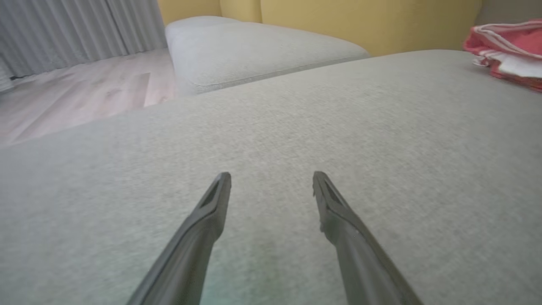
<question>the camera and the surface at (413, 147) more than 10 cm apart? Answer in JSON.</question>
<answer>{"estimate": true}</answer>
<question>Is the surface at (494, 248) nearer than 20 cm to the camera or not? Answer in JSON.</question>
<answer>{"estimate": true}</answer>
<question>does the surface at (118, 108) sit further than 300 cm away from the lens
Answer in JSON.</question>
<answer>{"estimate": false}</answer>
